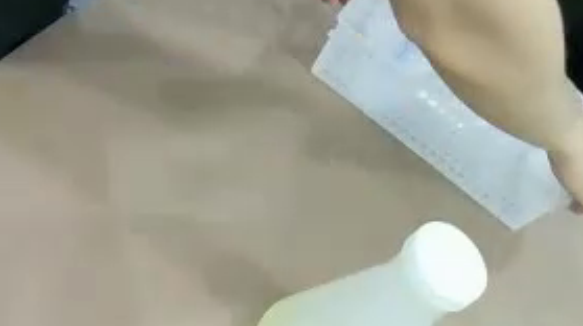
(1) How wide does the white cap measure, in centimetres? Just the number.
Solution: 5.1
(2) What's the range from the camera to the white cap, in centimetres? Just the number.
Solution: 41.8
